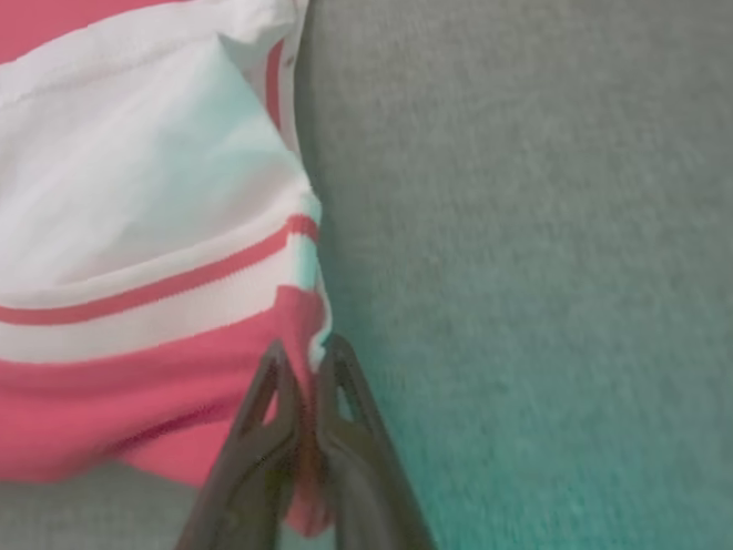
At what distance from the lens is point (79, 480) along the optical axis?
0.130 m

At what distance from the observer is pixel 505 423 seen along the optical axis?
0.382 ft

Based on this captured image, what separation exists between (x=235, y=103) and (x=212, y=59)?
13 millimetres

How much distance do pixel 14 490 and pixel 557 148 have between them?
0.164m

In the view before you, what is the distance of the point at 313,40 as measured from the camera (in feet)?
0.539

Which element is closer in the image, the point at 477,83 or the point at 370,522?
the point at 370,522

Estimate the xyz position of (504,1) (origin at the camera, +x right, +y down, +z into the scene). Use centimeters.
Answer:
(3.6, -7.3, 15.6)

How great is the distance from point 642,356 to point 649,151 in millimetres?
48

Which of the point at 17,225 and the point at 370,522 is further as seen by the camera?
the point at 17,225

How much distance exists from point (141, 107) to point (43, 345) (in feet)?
0.210

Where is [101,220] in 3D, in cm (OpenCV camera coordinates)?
(-6.4, -1.3, 12.6)

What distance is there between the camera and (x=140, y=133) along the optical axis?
0.129 m

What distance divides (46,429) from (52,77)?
0.330ft

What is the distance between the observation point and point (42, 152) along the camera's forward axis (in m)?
0.145

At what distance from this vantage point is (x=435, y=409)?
120 millimetres

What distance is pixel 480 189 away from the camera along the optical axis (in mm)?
136

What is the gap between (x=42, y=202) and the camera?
0.435ft

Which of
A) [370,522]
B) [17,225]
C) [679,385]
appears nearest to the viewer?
[370,522]

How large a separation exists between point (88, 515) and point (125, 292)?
0.058m

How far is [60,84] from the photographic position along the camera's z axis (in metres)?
0.151

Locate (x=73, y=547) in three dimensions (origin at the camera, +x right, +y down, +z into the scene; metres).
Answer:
(-0.074, 0.069, 0.125)

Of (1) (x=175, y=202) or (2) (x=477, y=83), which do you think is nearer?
(1) (x=175, y=202)

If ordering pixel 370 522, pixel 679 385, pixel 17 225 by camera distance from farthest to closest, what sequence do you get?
pixel 17 225
pixel 679 385
pixel 370 522
